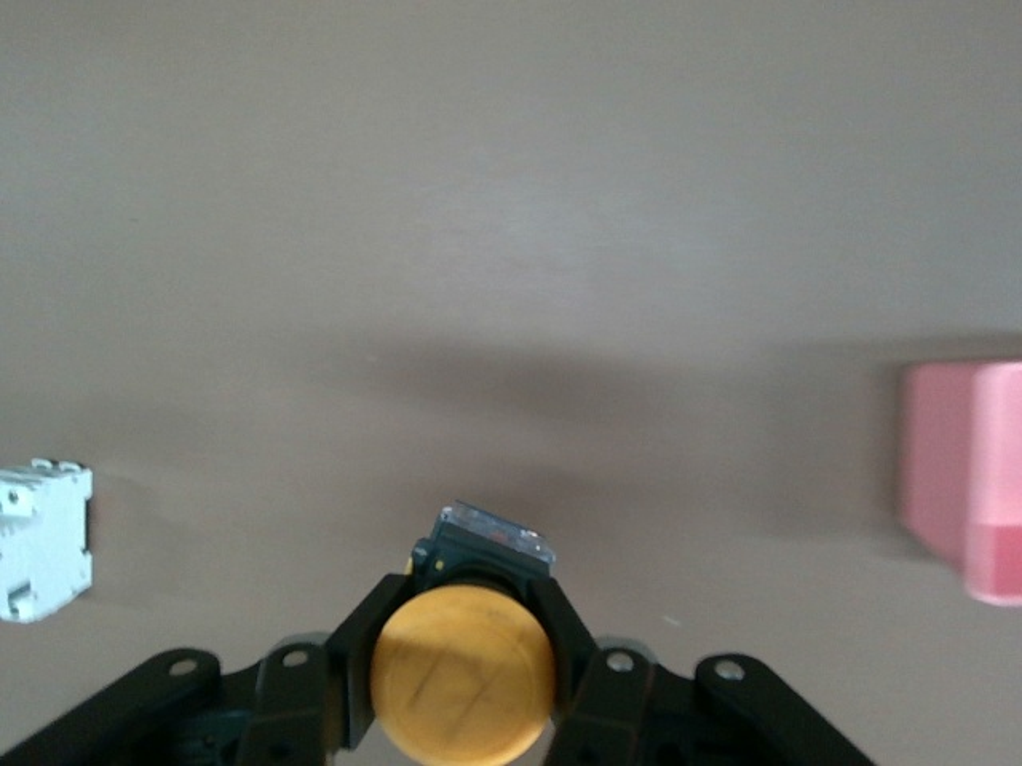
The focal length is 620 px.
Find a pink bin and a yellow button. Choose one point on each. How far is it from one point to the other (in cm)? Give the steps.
Pink bin: at (963, 418), depth ~ 28.3 cm
Yellow button: at (463, 682), depth ~ 12.4 cm
Difference across the image ~ 22.2 cm
Depth difference = 28.3 - 12.4 = 15.9 cm
Straight-line distance = sqrt(difference across the image**2 + depth difference**2) = sqrt(22.2**2 + 15.9**2) = 27.3 cm
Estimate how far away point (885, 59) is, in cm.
30.9
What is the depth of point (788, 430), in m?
0.337
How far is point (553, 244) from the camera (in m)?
0.330
